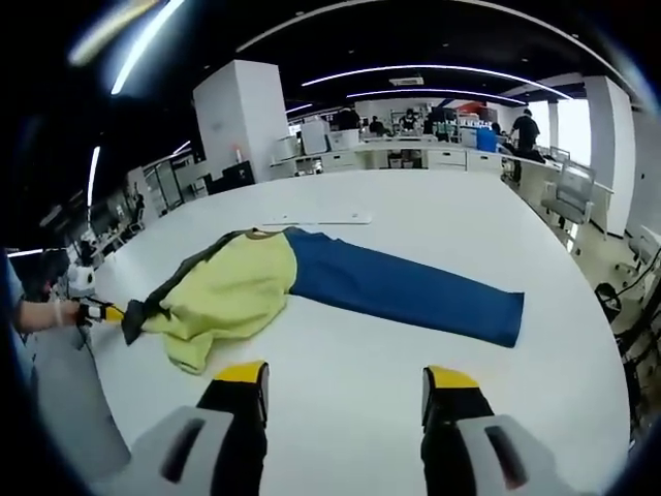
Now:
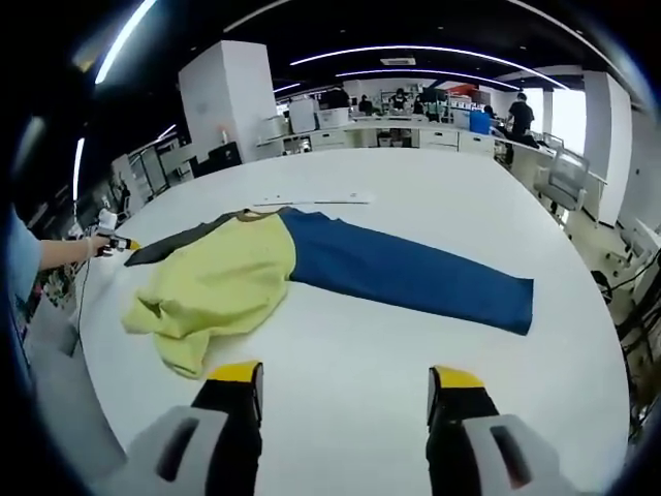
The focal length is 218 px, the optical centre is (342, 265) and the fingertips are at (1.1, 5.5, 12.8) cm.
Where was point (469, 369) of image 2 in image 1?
[463, 370]
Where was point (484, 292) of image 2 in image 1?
[473, 307]
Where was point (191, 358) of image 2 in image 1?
[196, 356]
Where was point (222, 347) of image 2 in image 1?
[224, 348]
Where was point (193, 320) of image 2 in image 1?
[200, 324]
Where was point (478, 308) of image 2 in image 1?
[465, 321]
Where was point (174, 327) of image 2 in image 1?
[182, 329]
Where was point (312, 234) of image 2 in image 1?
[313, 252]
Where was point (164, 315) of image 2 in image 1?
[174, 319]
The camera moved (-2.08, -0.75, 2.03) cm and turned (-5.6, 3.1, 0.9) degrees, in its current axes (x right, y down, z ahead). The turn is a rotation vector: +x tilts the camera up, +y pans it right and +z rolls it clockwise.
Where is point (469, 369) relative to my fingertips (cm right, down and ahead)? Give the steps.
Same point in image 1: (463, 370)
Lens distortion: too large to triangulate
Depth by eye ≈ 15.4 cm
Right of the camera ≈ 11.2 cm
Down from the camera ≈ 9.2 cm
Offset = (right, down, depth) - fingertips = (11.2, 9.2, 15.4) - (1.1, 5.5, 12.8) = (10.1, 3.7, 2.6) cm
Would the fingertips close on that exact spot? no
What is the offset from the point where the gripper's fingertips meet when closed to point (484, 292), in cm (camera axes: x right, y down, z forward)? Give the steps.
Same point in image 1: (473, 307)
Lens distortion: too large to triangulate
Depth by eye ≈ 21.2 cm
Right of the camera ≈ 16.4 cm
Down from the camera ≈ 3.1 cm
Offset = (right, down, depth) - fingertips = (16.4, 3.1, 21.2) - (1.1, 5.5, 12.8) = (15.3, -2.4, 8.4) cm
Would the fingertips close on that exact spot? no
